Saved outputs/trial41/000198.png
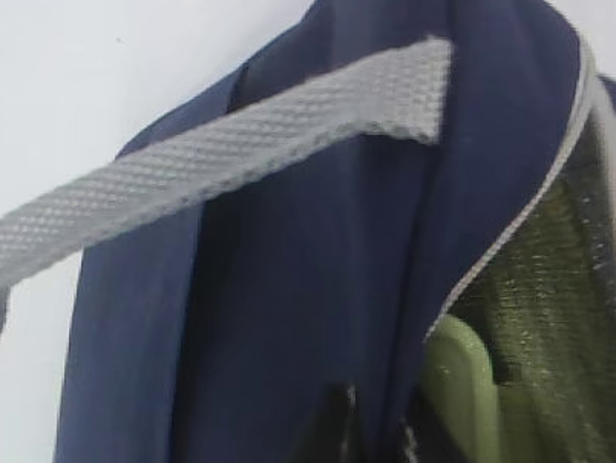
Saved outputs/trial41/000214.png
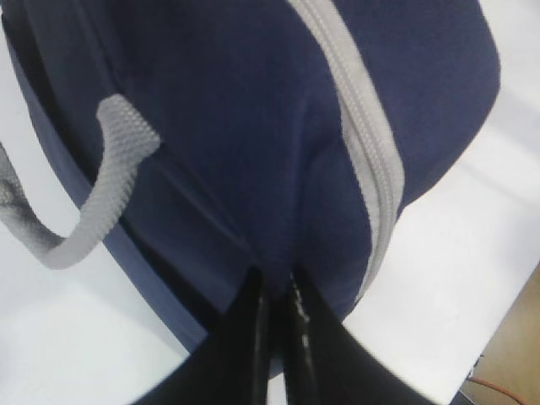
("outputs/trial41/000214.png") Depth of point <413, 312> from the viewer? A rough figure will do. 302 millimetres
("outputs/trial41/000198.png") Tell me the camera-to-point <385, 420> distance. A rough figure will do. 102 millimetres
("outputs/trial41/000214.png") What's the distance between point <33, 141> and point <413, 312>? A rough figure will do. 309 millimetres
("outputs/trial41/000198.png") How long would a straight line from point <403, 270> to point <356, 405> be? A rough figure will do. 21 millimetres
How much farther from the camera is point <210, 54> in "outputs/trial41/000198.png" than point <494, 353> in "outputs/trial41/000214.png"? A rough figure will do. 62 millimetres
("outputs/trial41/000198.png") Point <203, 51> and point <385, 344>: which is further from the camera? point <203, 51>
